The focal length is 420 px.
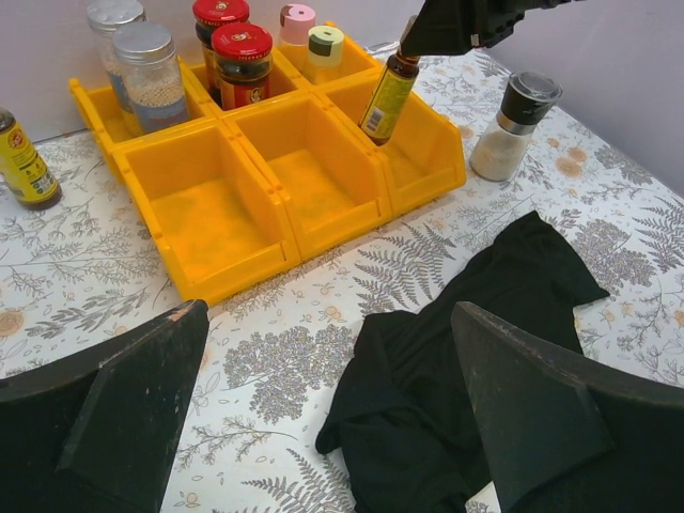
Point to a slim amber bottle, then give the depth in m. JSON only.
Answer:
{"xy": [386, 98], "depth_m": 0.464}

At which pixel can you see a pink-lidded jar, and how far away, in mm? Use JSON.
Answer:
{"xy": [297, 20], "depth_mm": 546}

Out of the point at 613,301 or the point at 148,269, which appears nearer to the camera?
the point at 148,269

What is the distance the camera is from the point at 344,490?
13.38 inches

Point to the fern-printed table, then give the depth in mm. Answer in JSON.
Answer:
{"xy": [86, 289], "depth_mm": 414}

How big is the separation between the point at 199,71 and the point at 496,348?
0.58 metres

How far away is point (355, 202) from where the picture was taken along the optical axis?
51.1 centimetres

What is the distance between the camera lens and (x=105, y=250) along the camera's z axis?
442 millimetres

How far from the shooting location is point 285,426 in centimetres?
36.3

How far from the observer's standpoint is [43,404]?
0.07 m

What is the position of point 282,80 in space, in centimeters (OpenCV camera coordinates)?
(-6.5, -22.9, 53.2)

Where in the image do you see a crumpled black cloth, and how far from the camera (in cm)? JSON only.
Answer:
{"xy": [433, 355], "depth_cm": 39.1}

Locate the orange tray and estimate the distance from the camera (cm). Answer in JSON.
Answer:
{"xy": [246, 231], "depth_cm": 47.1}

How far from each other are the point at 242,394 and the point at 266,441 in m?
0.05

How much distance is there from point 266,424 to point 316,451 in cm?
4.9

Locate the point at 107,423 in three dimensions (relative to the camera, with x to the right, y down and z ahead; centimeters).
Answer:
(-4.7, 3.4, 8.6)

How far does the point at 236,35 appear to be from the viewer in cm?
45.3

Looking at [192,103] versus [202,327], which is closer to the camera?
[202,327]

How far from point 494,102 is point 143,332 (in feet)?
2.33

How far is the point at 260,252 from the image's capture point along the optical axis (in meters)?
0.41

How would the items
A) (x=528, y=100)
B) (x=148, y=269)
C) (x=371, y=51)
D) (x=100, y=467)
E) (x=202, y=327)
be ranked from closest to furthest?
(x=100, y=467) → (x=202, y=327) → (x=148, y=269) → (x=528, y=100) → (x=371, y=51)

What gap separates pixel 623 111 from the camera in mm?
664
